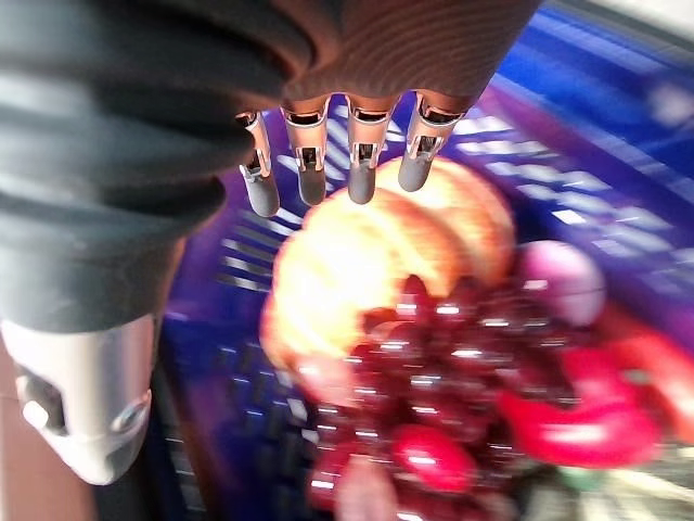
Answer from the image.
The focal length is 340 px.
In terms of depth, which comes first from the camera: the spot at <642, 286> or the spot at <671, 113>?
[A] the spot at <671, 113>
[B] the spot at <642, 286>
-> [A]
Guess how far the spot at <658, 389> is from the lens.
[A] 405 mm
[B] 208 mm
-> [B]
Calculate the distance from the spot at <390, 65> to the spot at <658, 389>.
[A] 441 mm
[B] 260 mm
[C] 747 mm
[D] 154 mm
-> [B]
